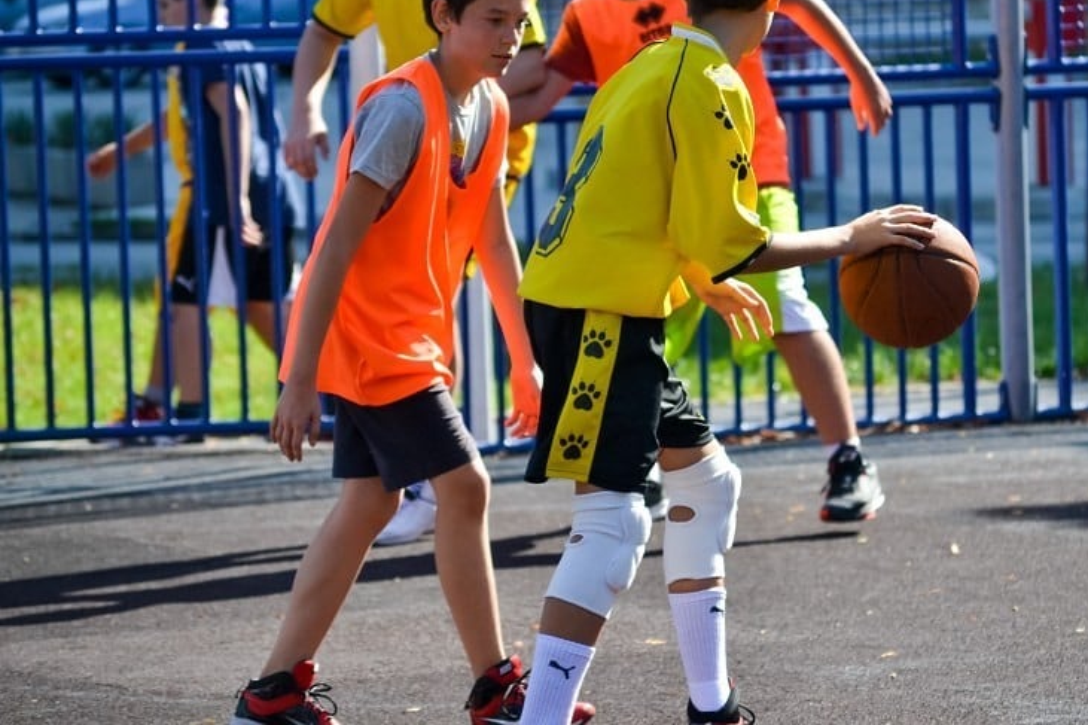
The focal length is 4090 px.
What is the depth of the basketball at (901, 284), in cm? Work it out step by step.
Edges: (848, 318), (977, 262)
Actual span: about 29.8 cm
Span in the image = sqrt((977 - 848)^2 + (318 - 262)^2) = 141 px
Distance = focal length * actual span / span in the image = 4090 * 29.8 / 141 = 864.4 cm
